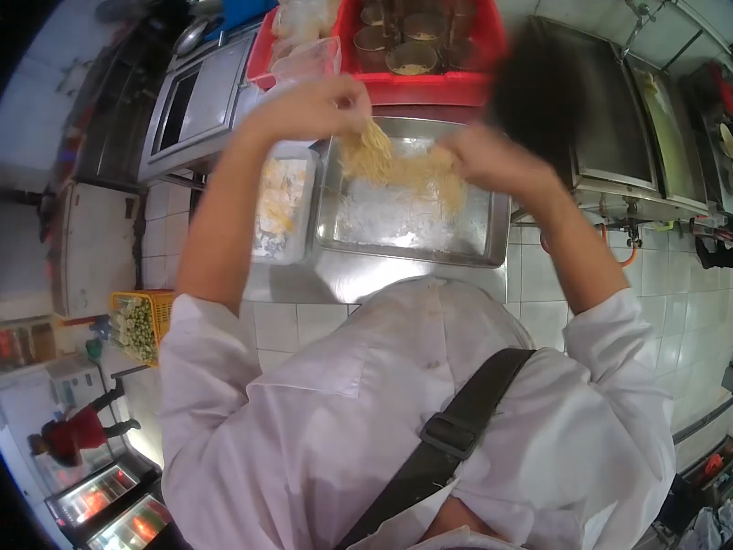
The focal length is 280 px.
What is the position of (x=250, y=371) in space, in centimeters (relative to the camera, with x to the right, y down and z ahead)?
(-11.6, 9.5, 25.2)

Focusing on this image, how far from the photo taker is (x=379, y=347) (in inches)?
9.83

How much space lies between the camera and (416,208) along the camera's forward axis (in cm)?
54.9

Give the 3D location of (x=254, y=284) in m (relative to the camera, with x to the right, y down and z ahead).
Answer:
(-0.256, 0.021, 0.608)

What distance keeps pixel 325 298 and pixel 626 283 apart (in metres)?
0.528

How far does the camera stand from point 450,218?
538mm

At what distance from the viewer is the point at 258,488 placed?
5.58 inches

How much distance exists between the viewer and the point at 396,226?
1.831 feet

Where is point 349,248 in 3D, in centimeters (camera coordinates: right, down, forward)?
(-3.5, -5.3, 57.6)

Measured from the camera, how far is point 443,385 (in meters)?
0.202

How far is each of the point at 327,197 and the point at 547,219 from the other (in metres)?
0.433

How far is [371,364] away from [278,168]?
525 millimetres

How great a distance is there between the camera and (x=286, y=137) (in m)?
0.241

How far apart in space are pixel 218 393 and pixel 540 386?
273 millimetres

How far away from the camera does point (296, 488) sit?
0.459 ft

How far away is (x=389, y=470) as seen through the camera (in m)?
0.150
